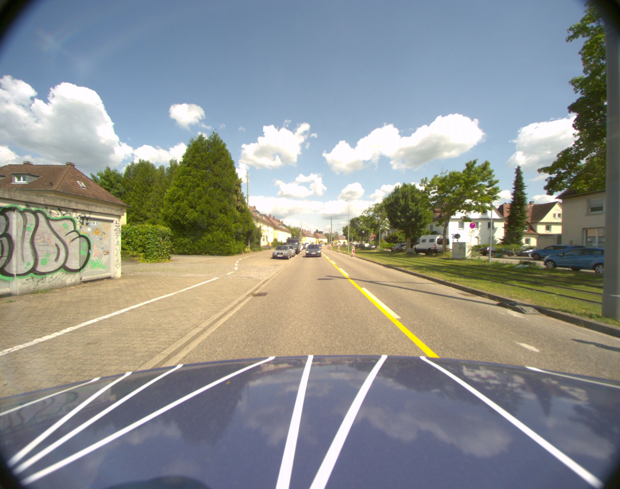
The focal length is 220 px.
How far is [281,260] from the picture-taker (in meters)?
21.2

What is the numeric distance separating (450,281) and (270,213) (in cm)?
6970

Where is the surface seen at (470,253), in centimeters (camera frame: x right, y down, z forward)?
(1459, 63, 1997)

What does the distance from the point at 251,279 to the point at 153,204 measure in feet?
113

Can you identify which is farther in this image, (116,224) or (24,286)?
(116,224)

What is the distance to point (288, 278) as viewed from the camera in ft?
35.7

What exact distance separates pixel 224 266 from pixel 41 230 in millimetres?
9197

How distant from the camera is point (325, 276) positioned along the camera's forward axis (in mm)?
10965

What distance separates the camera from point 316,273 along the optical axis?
12.2 meters

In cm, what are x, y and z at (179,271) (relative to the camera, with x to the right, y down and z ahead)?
(-745, 138, 1235)

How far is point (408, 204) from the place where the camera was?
31.2 meters

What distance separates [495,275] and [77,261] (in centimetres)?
1804

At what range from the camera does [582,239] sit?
841 inches

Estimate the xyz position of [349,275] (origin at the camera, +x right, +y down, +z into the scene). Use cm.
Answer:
(191, 145, 1083)

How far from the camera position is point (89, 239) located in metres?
7.32

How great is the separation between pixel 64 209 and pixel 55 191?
24.0m

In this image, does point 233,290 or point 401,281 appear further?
point 401,281

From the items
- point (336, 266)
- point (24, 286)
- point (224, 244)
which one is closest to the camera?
point (24, 286)

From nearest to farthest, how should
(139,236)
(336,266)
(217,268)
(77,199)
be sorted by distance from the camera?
1. (217,268)
2. (336,266)
3. (139,236)
4. (77,199)

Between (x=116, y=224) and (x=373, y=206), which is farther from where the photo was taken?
(x=373, y=206)

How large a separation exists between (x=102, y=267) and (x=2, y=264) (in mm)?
2594

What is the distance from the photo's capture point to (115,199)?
29229mm

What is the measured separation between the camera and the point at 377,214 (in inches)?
2001
